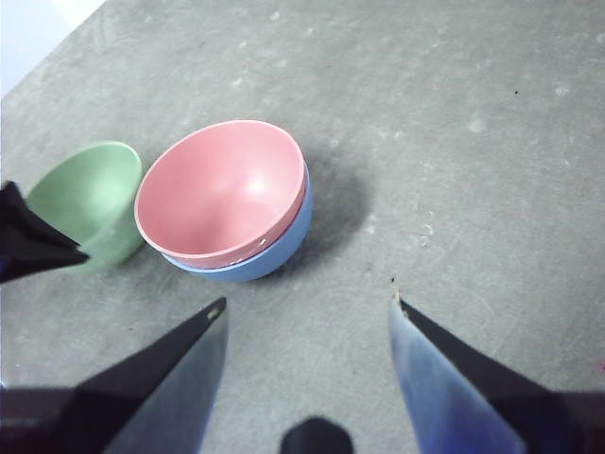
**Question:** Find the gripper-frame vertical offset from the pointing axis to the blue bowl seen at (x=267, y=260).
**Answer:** 0.078 m down

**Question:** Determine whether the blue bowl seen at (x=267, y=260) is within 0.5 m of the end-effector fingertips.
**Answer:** yes

